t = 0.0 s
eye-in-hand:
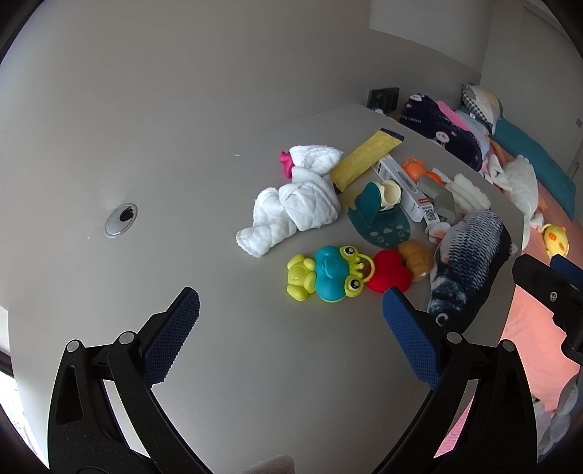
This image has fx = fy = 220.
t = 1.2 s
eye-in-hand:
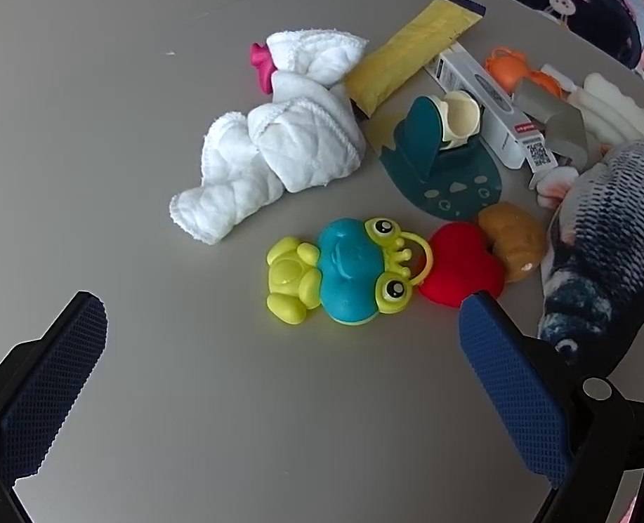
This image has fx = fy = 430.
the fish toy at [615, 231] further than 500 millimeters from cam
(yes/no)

No

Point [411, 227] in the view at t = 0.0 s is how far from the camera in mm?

260 millimeters

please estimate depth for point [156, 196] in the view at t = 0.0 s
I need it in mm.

293 millimeters

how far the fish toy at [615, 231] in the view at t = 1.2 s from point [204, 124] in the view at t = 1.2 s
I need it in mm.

268 millimeters

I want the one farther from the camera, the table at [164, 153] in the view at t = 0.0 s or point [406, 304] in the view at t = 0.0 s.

The table at [164, 153] in the view at t = 0.0 s

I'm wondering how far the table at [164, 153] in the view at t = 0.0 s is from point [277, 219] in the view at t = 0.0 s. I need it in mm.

228 millimeters

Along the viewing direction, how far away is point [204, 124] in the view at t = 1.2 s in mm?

280 millimeters

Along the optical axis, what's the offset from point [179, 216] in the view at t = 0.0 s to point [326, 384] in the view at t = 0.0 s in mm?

-112 millimeters

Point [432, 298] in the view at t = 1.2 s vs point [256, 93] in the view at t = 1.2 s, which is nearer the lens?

Point [432, 298] in the view at t = 1.2 s

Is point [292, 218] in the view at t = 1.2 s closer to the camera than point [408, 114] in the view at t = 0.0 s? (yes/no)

Yes

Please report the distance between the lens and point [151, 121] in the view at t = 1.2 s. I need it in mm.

279 millimeters

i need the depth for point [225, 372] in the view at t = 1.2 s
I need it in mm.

200 millimeters

